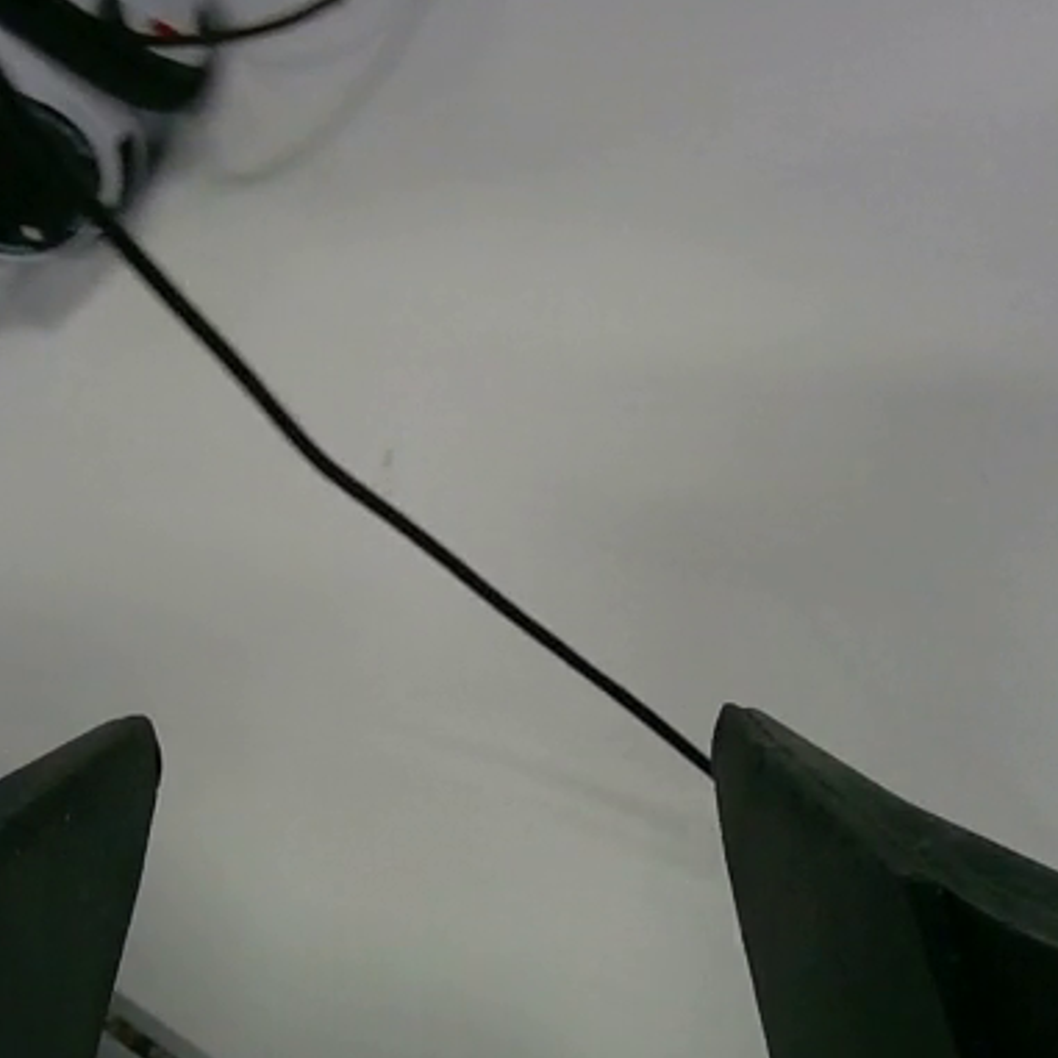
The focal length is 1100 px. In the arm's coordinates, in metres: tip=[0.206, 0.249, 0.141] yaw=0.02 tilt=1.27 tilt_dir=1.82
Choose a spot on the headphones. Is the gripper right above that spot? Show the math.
Headphones: pixel (81, 9)
Going straight down, the gripper lands at: (781, 821)
Gap right in the picture ≈ -0.184 m
Gap up in the picture ≈ 0.280 m
Picture right, in the arm's axes = (cos(yaw), sin(yaw)) = (cos(0.02), sin(0.02)) = (1.000, 0.020)
Picture up, in the arm's axes = (-sin(yaw), cos(yaw)) = (-0.020, 1.000)
Move = gap right × picture right + gap up × picture up = -0.184 × (1.000, 0.020) + 0.280 × (-0.020, 1.000) = (-0.190, 0.276) m
Target = tip + move = (0.206, 0.249) + (-0.190, 0.276) = (0.016, 0.525) m
Distance to move = √((-0.190)² + 0.276²) = 0.335 m
Lined up (within 0.02 m)? 0.335 ≥ 0.02, so no
